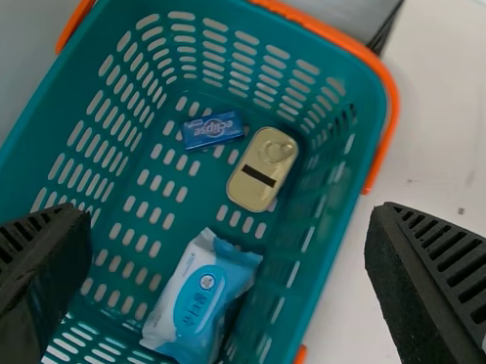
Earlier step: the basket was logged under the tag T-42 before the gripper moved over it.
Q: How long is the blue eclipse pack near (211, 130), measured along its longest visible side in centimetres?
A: 7.6cm
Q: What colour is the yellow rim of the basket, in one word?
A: Orange
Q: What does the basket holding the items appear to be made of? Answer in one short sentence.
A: It appears to be made of plastic.
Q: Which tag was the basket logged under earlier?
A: Tag T-42
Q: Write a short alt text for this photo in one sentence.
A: A robot gripper hovers over a basket with three small items inside.
